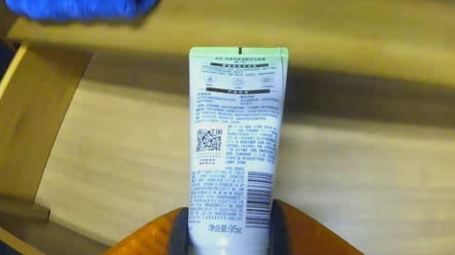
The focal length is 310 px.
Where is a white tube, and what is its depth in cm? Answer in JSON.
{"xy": [239, 75], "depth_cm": 12.7}
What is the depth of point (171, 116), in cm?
32.1
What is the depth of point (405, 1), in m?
0.214
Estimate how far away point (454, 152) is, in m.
0.251
